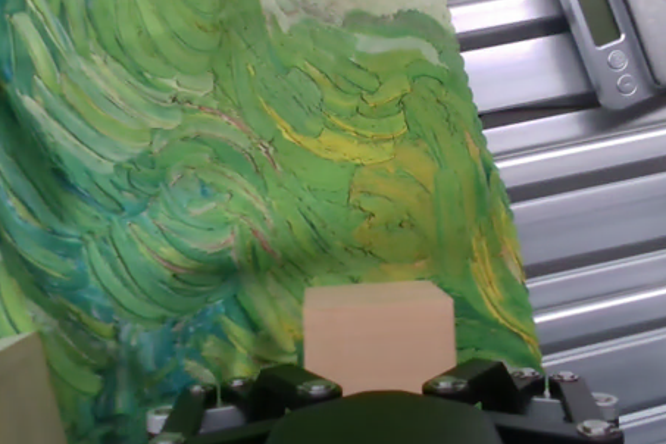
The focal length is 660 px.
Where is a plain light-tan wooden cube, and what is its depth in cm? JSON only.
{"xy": [378, 324], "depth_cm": 26.3}
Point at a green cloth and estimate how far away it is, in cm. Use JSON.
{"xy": [205, 152], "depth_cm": 30.7}
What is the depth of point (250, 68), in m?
0.310
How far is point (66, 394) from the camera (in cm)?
30.0
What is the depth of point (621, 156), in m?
0.334
